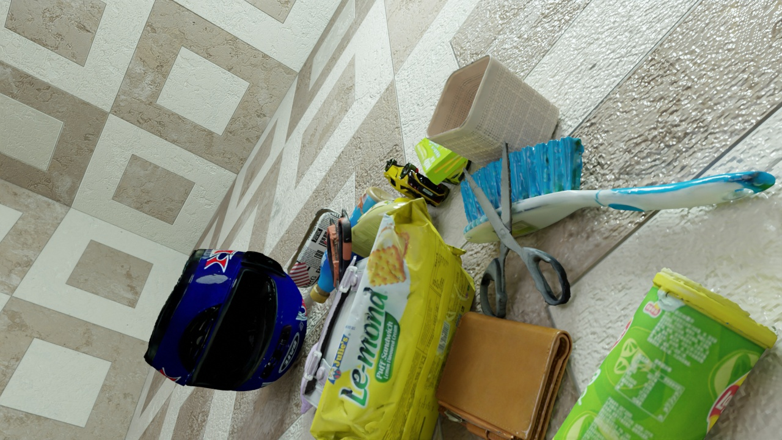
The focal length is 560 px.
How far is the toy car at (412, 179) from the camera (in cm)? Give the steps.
Edges: (386, 162), (445, 199)
Physical size parallel to the image plane ≈ 10.1 cm
Size in the image = √((445 − 386)² + (199 − 162)²) = 70 px
Distance = focal length × physical size ÷ size in the image = 560 × 10.1 ÷ 70 = 80.8 cm
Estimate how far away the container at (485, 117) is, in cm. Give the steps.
Edges: (445, 83), (551, 139)
Physical size parallel to the image plane ≈ 13.4 cm
Size in the image = √((551 − 445)² + (139 − 83)²) = 120 px
Distance = focal length × physical size ÷ size in the image = 560 × 13.4 ÷ 120 = 62.5 cm
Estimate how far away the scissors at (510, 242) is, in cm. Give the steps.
Edges: (507, 144), (543, 298)
Physical size parallel to the image plane ≈ 15.0 cm
Size in the image = √((543 − 507)² + (298 − 144)²) = 158 px
Distance = focal length × physical size ÷ size in the image = 560 × 15.0 ÷ 158 = 53.2 cm
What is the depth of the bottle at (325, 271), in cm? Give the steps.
Edges: (383, 189), (306, 304)
Physical size parallel to the image plane ≈ 22.6 cm
Size in the image = √((383 − 306)² + (304 − 189)²) = 138 px
Distance = focal length × physical size ÷ size in the image = 560 × 22.6 ÷ 138 = 91.7 cm
